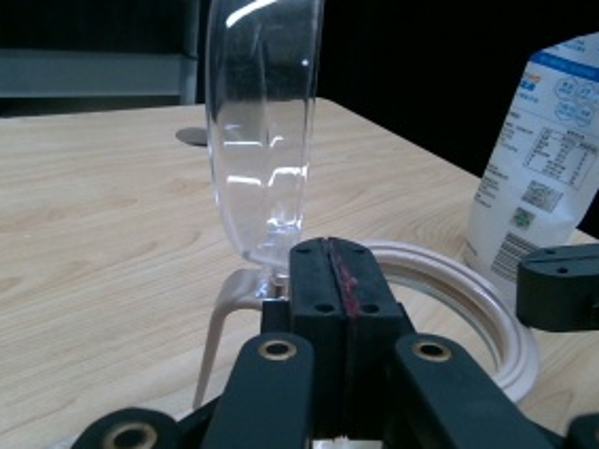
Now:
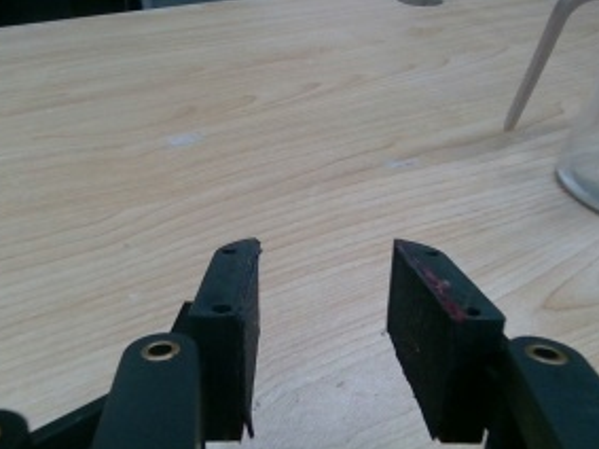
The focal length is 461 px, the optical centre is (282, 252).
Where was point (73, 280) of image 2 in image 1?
out of view
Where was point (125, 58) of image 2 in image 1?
out of view
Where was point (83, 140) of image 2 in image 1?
out of view
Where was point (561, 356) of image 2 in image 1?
on the gripper
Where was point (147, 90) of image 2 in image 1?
out of view
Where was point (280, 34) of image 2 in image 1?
[8, 186]
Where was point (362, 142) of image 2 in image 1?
[33, 399]
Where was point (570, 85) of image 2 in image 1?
hidden
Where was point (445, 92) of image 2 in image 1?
[178, 290]
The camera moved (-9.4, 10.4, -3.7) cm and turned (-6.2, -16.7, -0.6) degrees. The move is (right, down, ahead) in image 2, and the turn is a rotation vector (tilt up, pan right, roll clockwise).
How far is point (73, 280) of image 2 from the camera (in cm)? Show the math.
Match in image 1: out of view, so can't triangulate
Depth ≈ 18.7 cm
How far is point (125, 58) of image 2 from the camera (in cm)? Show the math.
Match in image 1: out of view, so can't triangulate
Depth ≈ 36.5 cm
